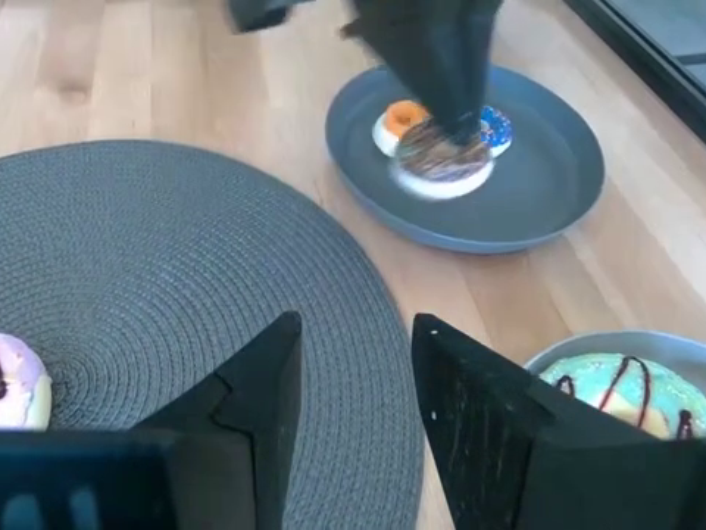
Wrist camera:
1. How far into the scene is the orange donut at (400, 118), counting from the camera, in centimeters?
Around 33.9 centimeters
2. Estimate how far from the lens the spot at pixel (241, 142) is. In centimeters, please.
Around 35.1 centimeters
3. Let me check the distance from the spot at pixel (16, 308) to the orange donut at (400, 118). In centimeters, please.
Around 26.9 centimeters
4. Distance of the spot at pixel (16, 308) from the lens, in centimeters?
Around 25.1 centimeters
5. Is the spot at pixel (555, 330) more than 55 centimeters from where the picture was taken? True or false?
False
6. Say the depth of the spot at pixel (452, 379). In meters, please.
Around 0.084 meters
